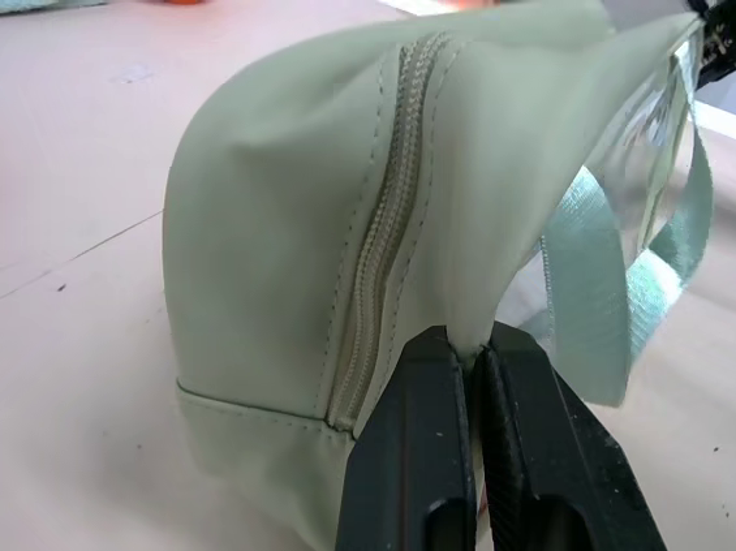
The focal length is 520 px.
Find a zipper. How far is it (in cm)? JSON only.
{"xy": [418, 57], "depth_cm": 9.2}
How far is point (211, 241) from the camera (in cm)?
10.7
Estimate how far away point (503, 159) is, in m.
0.084
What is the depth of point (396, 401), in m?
0.069
